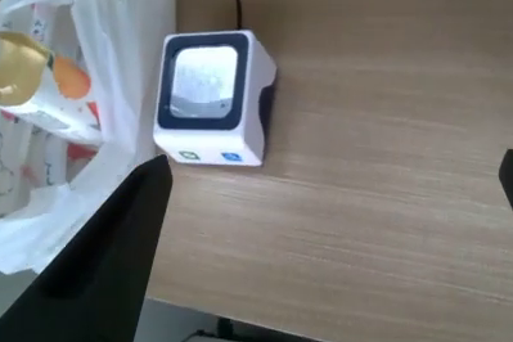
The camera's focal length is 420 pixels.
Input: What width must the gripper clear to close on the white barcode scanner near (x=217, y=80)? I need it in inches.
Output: 4 inches
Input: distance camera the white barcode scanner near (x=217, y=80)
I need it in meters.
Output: 0.38 meters
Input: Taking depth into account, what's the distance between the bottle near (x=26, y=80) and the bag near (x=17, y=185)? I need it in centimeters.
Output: 17 centimeters
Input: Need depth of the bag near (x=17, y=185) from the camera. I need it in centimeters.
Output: 47 centimeters
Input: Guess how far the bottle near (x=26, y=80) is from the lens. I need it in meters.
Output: 0.35 meters
